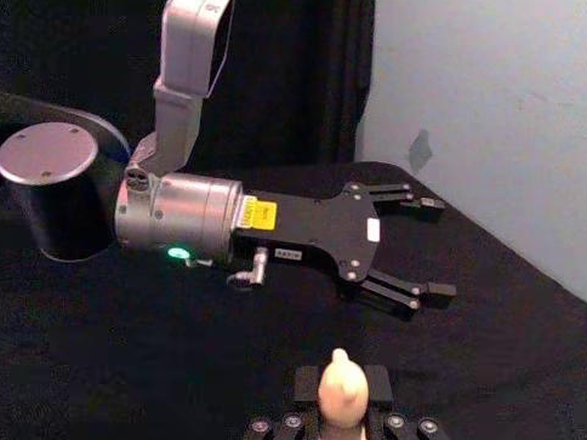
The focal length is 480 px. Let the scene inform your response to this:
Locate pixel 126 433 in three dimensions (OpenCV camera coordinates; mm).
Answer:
(-111, 143, 320)

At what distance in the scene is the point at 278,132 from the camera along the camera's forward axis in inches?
37.88

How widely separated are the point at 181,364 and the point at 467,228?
414 millimetres

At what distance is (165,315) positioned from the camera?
0.437m

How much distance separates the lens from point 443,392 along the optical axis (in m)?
0.367

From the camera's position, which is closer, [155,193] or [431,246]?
[155,193]

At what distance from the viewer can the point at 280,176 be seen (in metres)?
0.770

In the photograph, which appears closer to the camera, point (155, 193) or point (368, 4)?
point (155, 193)

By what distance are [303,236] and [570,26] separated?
381mm

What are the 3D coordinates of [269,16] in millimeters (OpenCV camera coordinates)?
(-42, -365, 864)

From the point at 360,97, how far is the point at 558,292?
559mm

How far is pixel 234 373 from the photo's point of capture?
37.7 cm

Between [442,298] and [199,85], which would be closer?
[199,85]

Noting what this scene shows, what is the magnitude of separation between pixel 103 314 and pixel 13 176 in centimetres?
18.4

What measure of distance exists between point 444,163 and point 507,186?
13.7cm

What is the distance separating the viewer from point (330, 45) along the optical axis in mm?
878

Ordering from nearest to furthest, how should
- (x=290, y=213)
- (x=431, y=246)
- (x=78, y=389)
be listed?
(x=290, y=213)
(x=78, y=389)
(x=431, y=246)

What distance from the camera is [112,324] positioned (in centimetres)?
42.2

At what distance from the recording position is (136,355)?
388mm

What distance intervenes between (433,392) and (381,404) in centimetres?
25.3

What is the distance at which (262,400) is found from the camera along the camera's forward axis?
35.2cm

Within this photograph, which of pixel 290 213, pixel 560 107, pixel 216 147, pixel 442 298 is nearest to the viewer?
pixel 442 298

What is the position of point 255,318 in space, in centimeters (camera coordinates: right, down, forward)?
(-3.5, 9.1, 44.1)
